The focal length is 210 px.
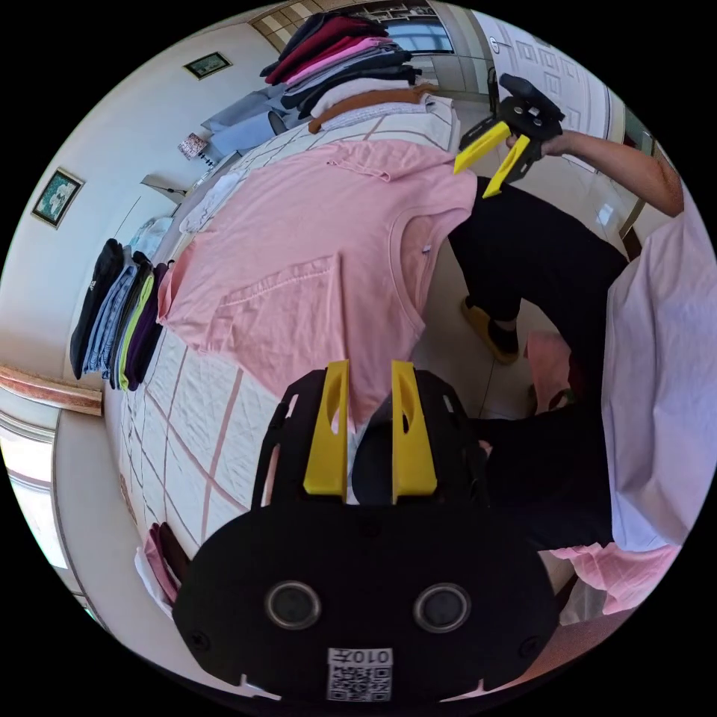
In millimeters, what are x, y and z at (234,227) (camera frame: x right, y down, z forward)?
(-290, -314, 364)

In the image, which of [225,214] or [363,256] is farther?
[225,214]

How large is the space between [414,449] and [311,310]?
0.665ft

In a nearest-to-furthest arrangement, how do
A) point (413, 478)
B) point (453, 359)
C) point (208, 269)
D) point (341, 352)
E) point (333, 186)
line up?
point (413, 478), point (341, 352), point (333, 186), point (208, 269), point (453, 359)

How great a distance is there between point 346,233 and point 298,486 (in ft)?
0.93

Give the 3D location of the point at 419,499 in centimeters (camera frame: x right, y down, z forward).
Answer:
(1.9, 4.5, 6.0)

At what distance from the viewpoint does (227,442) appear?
237mm

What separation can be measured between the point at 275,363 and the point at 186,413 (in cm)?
23.5

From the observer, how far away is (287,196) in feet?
1.04

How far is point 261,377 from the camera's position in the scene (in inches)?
8.73

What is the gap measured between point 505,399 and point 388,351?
0.63 m

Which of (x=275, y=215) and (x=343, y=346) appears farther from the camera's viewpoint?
(x=275, y=215)

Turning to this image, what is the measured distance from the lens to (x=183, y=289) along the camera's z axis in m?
0.40

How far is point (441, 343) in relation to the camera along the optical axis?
0.75 meters

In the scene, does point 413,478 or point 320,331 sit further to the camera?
point 320,331

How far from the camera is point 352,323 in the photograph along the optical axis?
235 millimetres

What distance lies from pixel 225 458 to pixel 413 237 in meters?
0.41

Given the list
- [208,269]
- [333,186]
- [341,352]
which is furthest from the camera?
[208,269]

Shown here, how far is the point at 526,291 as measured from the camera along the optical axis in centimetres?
29.9

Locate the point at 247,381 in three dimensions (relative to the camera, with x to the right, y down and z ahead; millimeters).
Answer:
(-145, 20, 243)

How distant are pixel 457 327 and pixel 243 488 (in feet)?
2.63

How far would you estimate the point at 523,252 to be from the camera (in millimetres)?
237

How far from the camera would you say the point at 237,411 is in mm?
240
